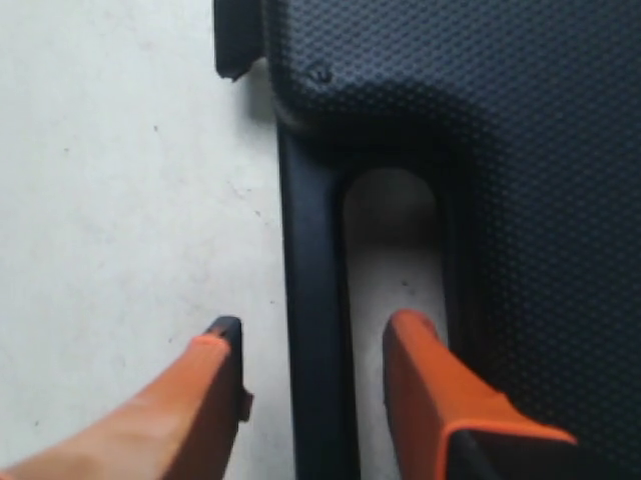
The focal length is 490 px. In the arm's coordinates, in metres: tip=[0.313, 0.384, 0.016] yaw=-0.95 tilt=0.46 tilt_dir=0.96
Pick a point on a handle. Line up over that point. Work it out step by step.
Handle: at (315, 251)
Where the gripper would land: (316, 348)
Offset right in the image ≈ 0.002 m
Offset up in the image ≈ 0.023 m
Image right, in the arm's axes = (cos(yaw), sin(yaw)) = (cos(-0.95), sin(-0.95)) = (0.582, -0.813)
Image up, in the arm's axes = (-sin(yaw), cos(yaw)) = (0.813, 0.582)
Move = offset right × image right + offset up × image up = 0.002 × (0.582, -0.813) + 0.023 × (0.813, 0.582) = (0.020, 0.012) m
Goal = tip + move = (0.313, 0.384) + (0.020, 0.012) = (0.333, 0.396) m
Length of the move = √(0.020² + 0.012²) = 0.023 m
Lined up to begin with (within 0.02 m)? 0.023 ≥ 0.02, so no
